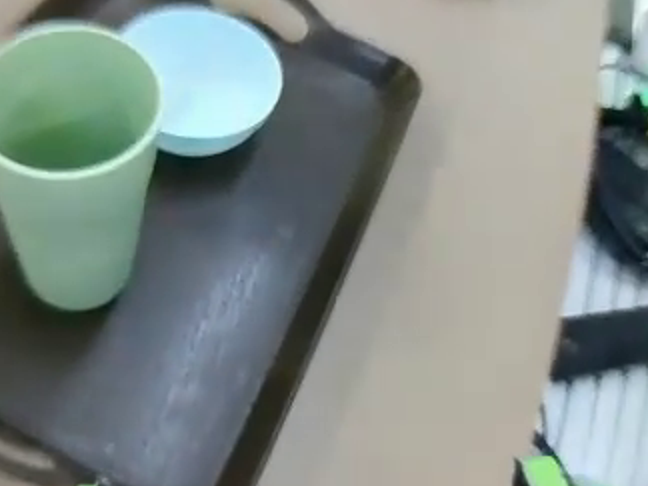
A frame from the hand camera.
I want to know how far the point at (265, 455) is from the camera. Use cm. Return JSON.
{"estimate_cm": 37.7}
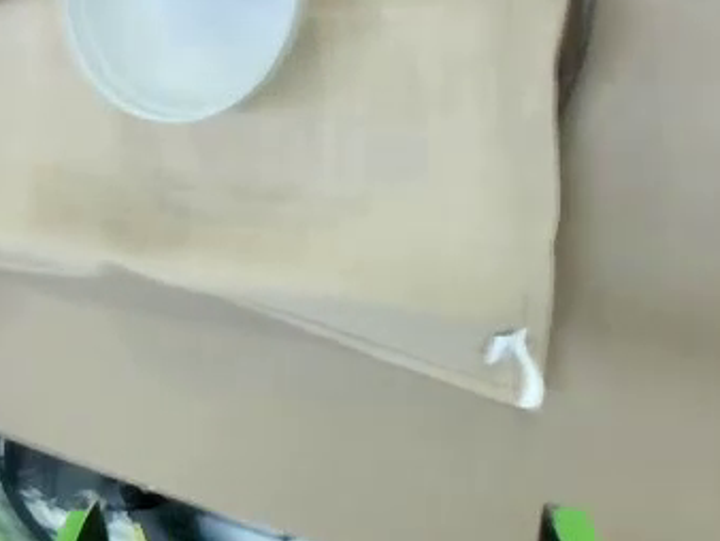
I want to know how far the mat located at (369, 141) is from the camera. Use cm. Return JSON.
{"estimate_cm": 33.7}
